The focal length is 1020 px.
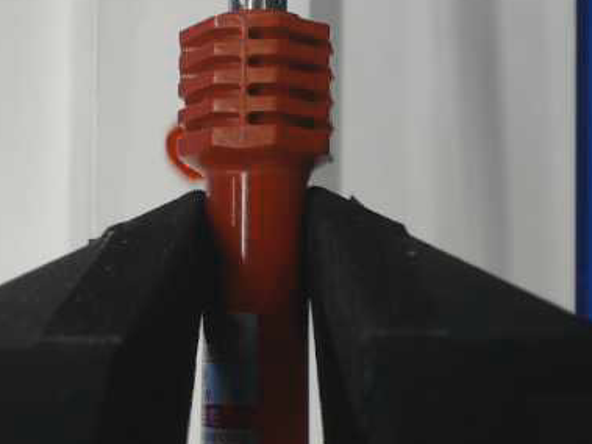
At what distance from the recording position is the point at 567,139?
293 millimetres

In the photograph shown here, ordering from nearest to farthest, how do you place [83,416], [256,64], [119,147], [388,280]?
1. [83,416]
2. [388,280]
3. [256,64]
4. [119,147]

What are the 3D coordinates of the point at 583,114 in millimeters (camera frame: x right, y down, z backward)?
(83, -31, -296)

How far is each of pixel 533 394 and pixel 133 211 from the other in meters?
0.205

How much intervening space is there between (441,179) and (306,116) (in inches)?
5.59

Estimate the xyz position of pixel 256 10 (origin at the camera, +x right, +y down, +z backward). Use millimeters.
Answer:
(-6, -32, -153)

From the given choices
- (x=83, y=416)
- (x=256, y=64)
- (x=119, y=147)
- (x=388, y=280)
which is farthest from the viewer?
(x=119, y=147)

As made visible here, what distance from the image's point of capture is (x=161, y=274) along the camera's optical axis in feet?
0.349

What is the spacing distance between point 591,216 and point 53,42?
0.160 meters

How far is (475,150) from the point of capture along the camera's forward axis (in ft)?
0.947

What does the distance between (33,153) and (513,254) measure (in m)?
0.136

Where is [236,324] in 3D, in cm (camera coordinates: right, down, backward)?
(-0.9, 1.5, -14.8)

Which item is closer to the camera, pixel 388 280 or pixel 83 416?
pixel 83 416

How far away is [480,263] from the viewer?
29.0 cm

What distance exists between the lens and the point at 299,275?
15.1 centimetres

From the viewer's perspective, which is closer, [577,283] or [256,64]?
[256,64]

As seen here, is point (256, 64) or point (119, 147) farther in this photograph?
point (119, 147)

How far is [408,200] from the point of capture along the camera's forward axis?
286 mm

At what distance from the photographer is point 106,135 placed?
272mm

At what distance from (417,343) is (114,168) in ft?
0.653

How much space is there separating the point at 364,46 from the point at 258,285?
0.149m

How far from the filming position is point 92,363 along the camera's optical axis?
7.8 centimetres

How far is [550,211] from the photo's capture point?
0.293 metres
